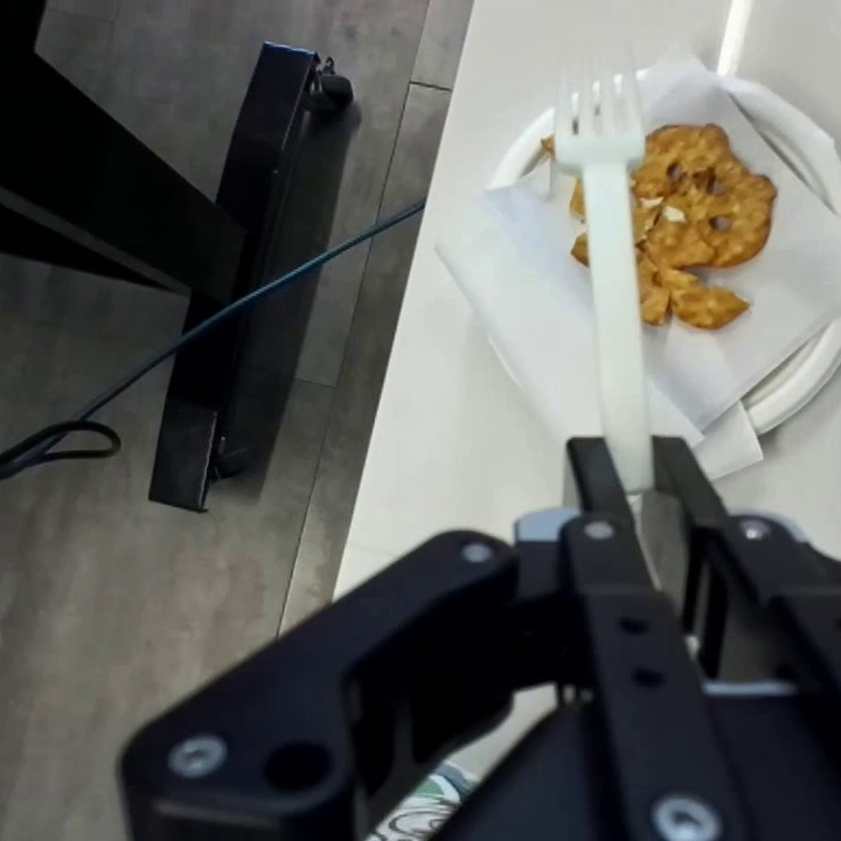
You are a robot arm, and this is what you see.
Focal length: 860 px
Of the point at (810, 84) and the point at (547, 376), the point at (547, 376) is higher.
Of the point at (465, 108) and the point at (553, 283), the point at (465, 108) is lower.
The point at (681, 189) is 1.8cm above the tabletop.
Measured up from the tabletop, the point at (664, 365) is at 1.8cm.
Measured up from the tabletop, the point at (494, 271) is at 3.6cm.
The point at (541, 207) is 1.5cm above the tabletop.
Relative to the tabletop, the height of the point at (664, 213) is 1.9cm.
